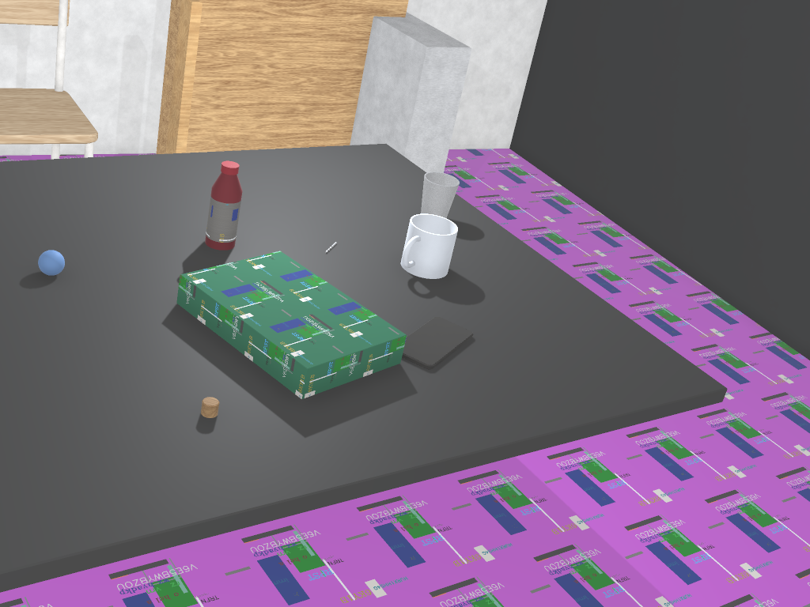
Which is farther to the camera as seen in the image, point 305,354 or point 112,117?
point 112,117

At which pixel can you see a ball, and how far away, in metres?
(51, 262), 1.710 metres

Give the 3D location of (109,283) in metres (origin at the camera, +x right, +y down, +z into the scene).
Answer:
(-0.466, -0.032, 1.748)

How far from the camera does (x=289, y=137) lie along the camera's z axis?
13.937ft

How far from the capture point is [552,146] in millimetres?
5299

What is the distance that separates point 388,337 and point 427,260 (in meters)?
0.337

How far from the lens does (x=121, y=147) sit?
454.6cm

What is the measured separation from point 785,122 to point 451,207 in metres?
2.311

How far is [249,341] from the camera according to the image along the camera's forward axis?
5.324 feet

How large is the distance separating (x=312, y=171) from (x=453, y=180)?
318 millimetres

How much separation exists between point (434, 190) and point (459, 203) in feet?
0.588

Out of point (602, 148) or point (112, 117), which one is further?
point (602, 148)

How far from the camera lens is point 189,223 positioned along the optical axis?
199.4 cm

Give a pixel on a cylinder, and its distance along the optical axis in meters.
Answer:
(210, 407), 1.475 meters

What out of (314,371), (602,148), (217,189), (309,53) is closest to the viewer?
(314,371)

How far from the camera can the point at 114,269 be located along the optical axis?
1789 millimetres

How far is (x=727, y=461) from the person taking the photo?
3.400 metres

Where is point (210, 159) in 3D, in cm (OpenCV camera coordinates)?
(-39.9, -29.7, 227.5)

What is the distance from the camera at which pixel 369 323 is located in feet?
5.547
